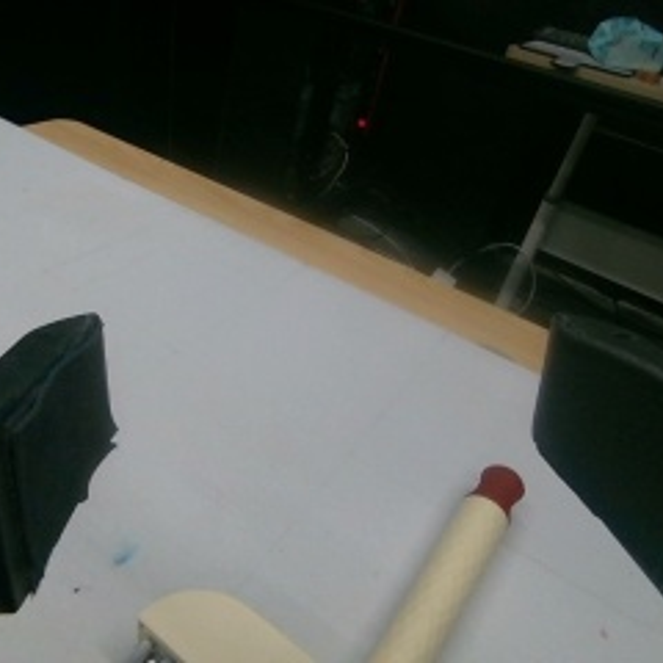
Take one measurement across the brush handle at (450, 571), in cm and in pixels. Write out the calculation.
Actual span ≈ 2.0 cm
Edge pixels: (430, 559), (473, 584)
Span in the image = √((473 - 430)² + (584 - 559)²) = 50 px
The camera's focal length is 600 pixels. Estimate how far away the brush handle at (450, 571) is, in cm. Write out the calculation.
Distance = focal length · actual span / span in the image = 600 · 2.0 / 50 = 24.0 cm
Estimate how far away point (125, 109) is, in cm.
139.0
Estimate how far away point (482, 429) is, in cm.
35.1
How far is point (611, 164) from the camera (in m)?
1.456
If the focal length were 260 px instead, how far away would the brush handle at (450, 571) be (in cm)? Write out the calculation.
Distance = focal length · actual span / span in the image = 260 · 2.0 / 50 = 10.4 cm
